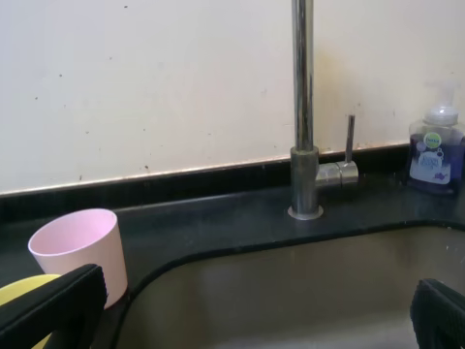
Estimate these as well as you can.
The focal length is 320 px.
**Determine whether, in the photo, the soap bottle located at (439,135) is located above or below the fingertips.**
above

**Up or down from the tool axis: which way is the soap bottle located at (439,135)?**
down

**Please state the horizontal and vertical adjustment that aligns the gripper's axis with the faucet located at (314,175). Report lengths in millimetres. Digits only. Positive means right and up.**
[67, -116]

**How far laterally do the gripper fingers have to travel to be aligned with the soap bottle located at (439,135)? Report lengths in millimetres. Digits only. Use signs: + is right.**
247

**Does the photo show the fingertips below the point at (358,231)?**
yes

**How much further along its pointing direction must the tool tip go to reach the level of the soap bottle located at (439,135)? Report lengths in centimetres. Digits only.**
35

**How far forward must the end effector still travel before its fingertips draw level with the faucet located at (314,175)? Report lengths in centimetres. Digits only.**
29

